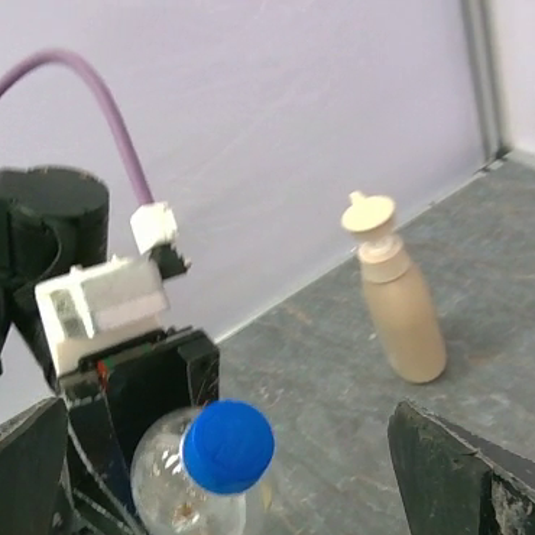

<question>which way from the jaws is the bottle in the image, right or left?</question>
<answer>Right</answer>
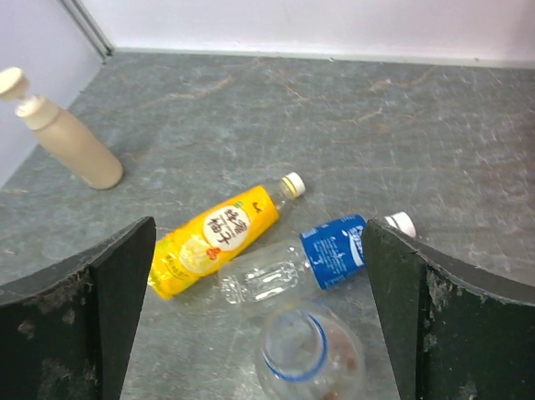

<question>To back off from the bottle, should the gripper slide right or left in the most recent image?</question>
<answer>Right</answer>
